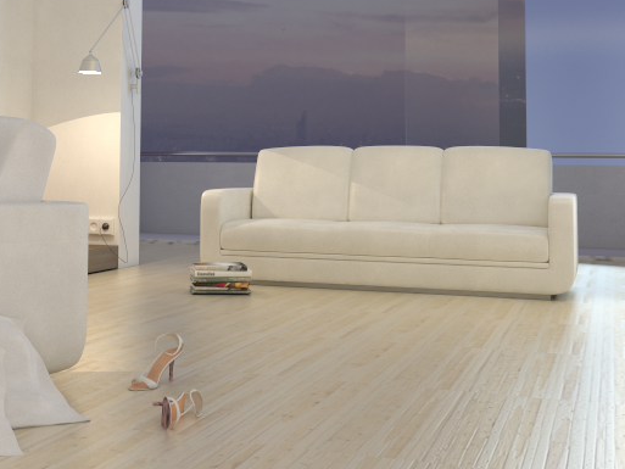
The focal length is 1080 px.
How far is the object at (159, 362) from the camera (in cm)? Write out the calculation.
Endpoints: (176, 333), (143, 390)
Actual size: about 21.0 cm
Apparent size = sqrt((176 - 143)^2 + (390 - 333)^2) = 66 px
Distance = focal length * actual size / apparent size = 1080 * 21.0 / 66 = 343.6 cm
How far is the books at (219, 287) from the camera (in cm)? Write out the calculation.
Endpoints: (190, 289), (249, 287)
Actual size: about 33.4 cm
Apparent size = sqrt((249 - 190)^2 + (289 - 287)^2) = 59 px
Distance = focal length * actual size / apparent size = 1080 * 33.4 / 59 = 611.4 cm
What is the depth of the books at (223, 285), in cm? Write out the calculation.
Endpoints: (191, 286), (249, 285)
Actual size: about 32.9 cm
Apparent size = sqrt((249 - 191)^2 + (286 - 285)^2) = 58 px
Distance = focal length * actual size / apparent size = 1080 * 32.9 / 58 = 612.6 cm
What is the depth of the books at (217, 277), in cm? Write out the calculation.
Endpoints: (190, 277), (250, 277)
Actual size: about 34.2 cm
Apparent size = 250 - 190 = 60 px
Distance = focal length * actual size / apparent size = 1080 * 34.2 / 60 = 615.6 cm
